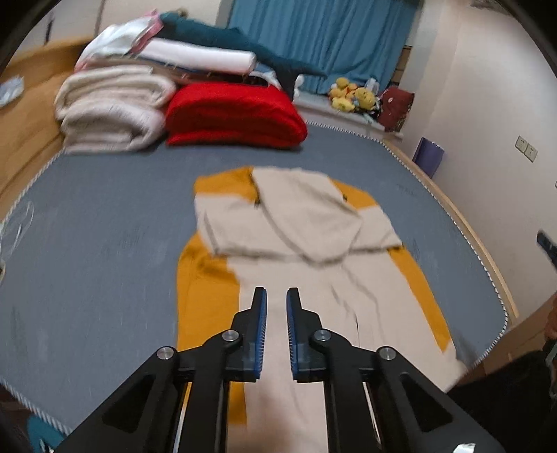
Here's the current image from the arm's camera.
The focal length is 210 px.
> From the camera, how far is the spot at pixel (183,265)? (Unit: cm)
About 36 centimetres.
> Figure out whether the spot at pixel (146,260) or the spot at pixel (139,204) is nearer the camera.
The spot at pixel (146,260).
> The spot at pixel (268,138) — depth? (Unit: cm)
About 75 centimetres.
